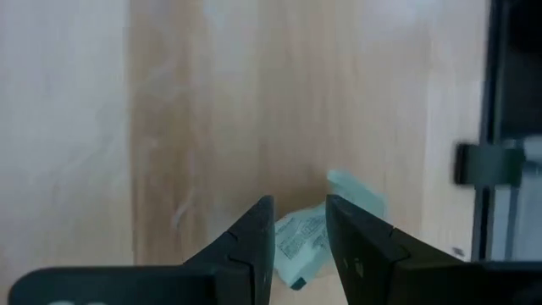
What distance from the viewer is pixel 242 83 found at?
0.104 metres

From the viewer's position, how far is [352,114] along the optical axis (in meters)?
0.123

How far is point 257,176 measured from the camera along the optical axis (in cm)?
10.9

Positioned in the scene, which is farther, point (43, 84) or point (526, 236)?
point (526, 236)

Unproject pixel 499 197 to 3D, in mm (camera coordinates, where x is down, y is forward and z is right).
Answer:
(26, 163, 136)

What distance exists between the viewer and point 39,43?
81mm

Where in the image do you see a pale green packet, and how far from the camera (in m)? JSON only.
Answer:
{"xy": [356, 194], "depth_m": 0.128}

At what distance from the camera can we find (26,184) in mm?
82

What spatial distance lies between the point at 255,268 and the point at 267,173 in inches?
2.10

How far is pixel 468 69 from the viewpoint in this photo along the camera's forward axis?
0.149 meters

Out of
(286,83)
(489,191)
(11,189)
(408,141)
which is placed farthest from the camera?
(489,191)

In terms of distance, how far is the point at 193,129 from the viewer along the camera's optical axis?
0.099 metres

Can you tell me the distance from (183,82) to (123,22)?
0.026 meters

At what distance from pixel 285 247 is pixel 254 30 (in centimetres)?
8.6

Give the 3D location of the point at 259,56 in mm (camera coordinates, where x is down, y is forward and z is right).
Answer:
(-38, 105, -5)

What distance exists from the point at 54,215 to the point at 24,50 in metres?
0.050

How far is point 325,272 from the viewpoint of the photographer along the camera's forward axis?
0.408 ft
